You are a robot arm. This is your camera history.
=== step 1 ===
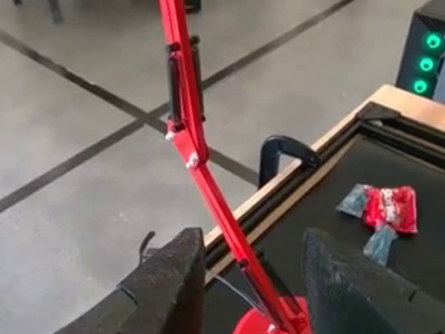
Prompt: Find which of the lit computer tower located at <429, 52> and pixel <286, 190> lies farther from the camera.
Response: lit computer tower located at <429, 52>

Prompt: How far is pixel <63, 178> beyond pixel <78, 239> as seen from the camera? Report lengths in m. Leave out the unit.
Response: 0.28

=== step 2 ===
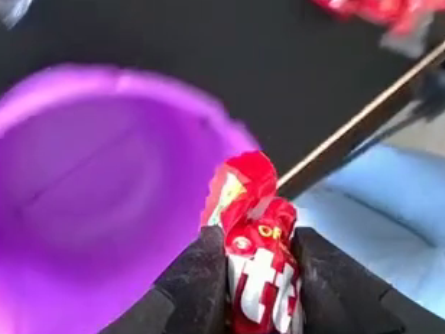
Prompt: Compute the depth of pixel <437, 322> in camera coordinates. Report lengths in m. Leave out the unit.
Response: 0.06

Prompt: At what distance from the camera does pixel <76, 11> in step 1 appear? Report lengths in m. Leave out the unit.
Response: 3.53

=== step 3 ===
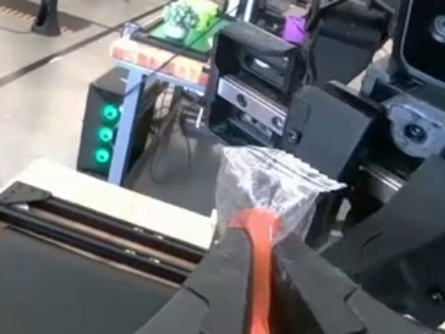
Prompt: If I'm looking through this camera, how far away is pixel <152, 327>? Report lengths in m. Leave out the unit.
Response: 0.06

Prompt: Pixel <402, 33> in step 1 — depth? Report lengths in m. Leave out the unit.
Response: 3.14

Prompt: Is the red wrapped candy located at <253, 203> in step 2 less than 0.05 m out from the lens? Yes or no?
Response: No.

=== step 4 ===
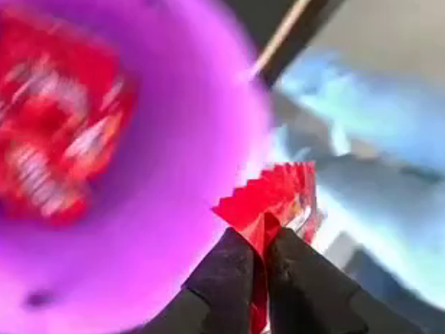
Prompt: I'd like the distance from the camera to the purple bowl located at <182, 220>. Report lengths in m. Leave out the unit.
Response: 0.30

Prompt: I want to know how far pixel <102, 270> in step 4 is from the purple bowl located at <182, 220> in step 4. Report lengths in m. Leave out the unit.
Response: 0.06

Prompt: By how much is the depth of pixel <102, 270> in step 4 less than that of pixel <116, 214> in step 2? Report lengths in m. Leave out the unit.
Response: 0.08

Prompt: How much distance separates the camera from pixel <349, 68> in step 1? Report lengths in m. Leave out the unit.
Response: 2.79

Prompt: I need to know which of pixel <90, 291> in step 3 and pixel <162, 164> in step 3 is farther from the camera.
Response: pixel <162, 164> in step 3

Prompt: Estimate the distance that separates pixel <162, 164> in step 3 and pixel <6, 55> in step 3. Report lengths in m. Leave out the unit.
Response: 1.90

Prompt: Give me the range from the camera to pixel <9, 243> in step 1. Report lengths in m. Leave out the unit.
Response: 1.79

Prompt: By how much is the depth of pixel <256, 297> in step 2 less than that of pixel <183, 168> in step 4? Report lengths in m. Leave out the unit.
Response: 0.21

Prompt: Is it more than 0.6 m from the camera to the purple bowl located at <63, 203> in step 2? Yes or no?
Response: No.

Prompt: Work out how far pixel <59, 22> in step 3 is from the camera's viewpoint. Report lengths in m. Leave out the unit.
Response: 4.57

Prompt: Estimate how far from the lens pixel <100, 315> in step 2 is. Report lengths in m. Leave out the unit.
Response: 0.31

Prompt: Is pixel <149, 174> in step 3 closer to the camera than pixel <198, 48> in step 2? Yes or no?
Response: No.

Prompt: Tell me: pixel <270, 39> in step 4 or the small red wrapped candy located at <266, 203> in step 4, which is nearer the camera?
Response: small red wrapped candy located at <266, 203> in step 4

